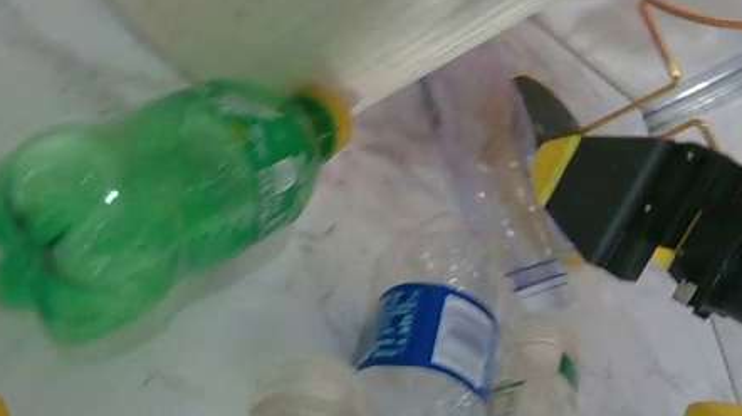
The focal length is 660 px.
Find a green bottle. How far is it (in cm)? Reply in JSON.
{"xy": [101, 213], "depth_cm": 17.6}
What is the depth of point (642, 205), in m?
0.271
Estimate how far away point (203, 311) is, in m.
0.253
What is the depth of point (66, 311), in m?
0.181
